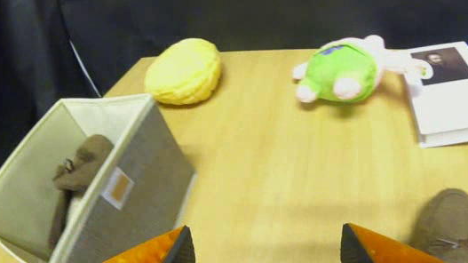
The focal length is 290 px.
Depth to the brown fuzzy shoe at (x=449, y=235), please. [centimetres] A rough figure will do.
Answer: Somewhere near 20 cm.
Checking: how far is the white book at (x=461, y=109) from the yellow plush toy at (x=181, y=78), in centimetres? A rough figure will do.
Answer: My estimate is 47 cm.
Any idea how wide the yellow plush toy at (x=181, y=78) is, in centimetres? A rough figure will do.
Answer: About 14 cm, judging by the image.
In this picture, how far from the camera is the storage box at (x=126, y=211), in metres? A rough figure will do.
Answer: Close to 0.26 m.
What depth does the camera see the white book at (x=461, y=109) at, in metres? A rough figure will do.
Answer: About 0.37 m.
